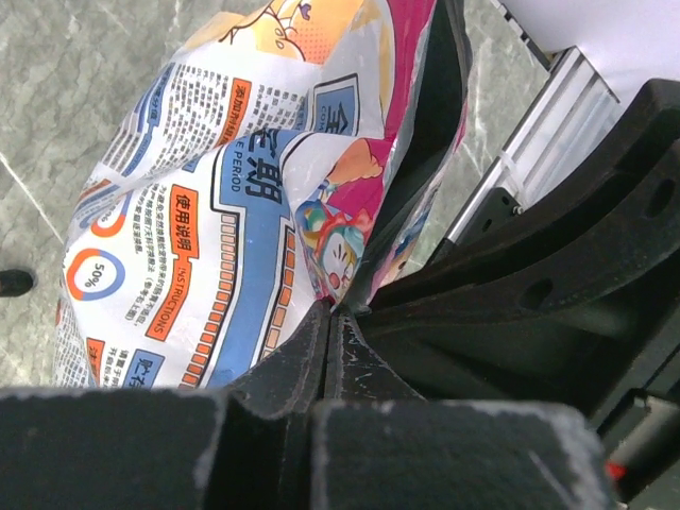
Tell me if the spot at <91, 279> is farther away than the spot at <383, 309>.
yes
Quick one: the spot at <621, 459> nearer the lens than the spot at <520, 221>?
yes
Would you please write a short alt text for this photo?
Black gripper holding a colourful printed bag
Guess how far the point located at <213, 213> is from the lens. I need it in mm. No need to be exact. Just the number.
183
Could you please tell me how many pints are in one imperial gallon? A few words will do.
Eight imperial pints
What's the z-distance of the spot at <27, 51> from the camera? I need it in mm. No need to be exact. Just the number.
333
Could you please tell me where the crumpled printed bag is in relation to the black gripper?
The bag's gathered edge is held between the tips of the black gripper.
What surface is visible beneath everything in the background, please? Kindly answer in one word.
Floor
